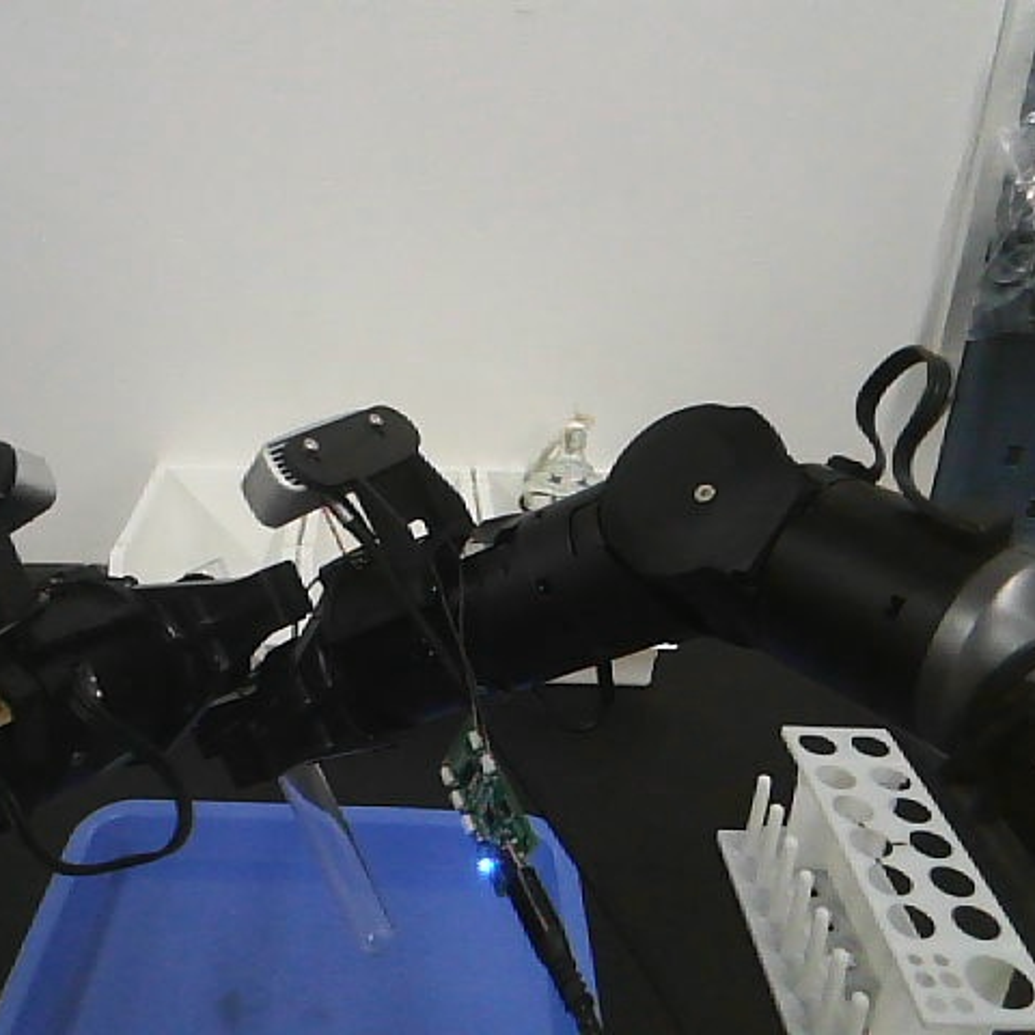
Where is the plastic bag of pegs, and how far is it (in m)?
(1029, 290), 0.872 m
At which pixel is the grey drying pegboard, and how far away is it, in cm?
(1018, 352), 96.5 cm
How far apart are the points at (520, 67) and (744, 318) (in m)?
0.308
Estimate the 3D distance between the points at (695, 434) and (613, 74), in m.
0.692
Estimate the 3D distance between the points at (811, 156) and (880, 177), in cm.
6.5
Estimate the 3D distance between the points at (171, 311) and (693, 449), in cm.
75.5
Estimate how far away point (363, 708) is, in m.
0.386
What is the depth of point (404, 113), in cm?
91.8
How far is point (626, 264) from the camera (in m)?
0.965
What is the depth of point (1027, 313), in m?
0.881
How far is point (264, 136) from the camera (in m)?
0.930
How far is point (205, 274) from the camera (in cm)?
97.8
